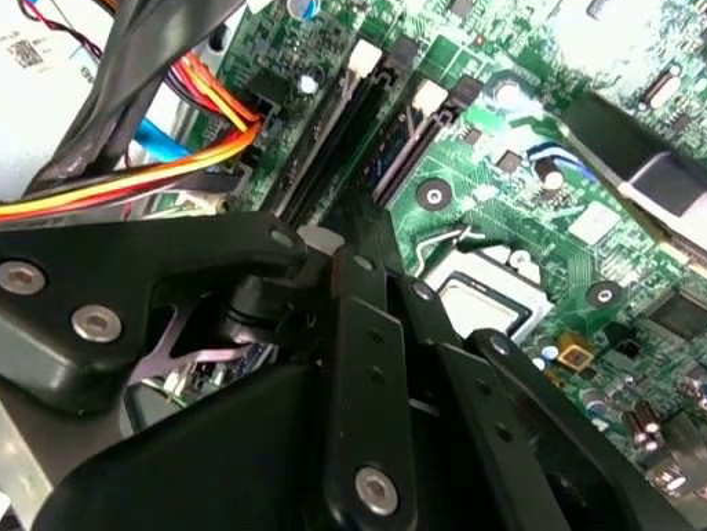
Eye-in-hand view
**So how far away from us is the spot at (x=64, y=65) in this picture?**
12.5 cm

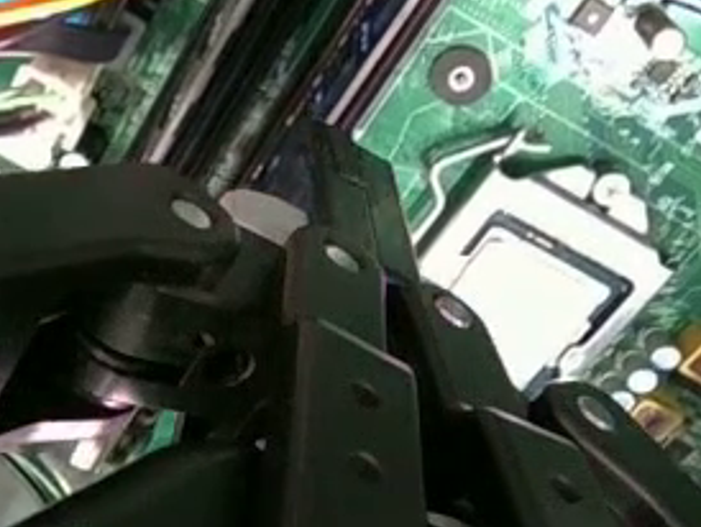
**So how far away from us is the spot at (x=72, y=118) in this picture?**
18.2 cm

